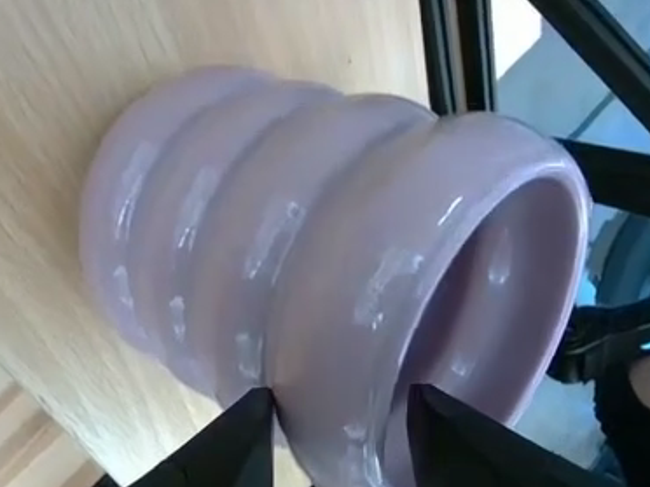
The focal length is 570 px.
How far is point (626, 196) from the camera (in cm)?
40.4
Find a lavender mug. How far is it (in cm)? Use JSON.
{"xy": [334, 236], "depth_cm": 9.8}
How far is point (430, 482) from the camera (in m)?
0.092
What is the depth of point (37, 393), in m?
0.170
